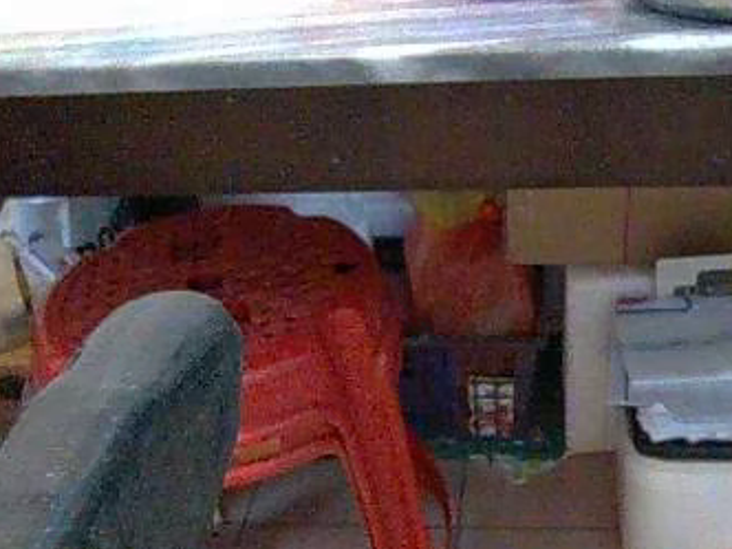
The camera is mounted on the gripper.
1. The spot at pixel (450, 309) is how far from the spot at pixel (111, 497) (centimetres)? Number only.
106
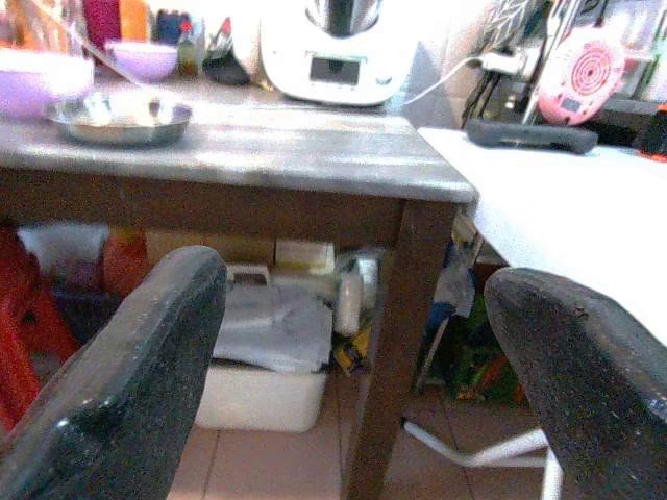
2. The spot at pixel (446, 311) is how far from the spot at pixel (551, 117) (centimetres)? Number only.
40
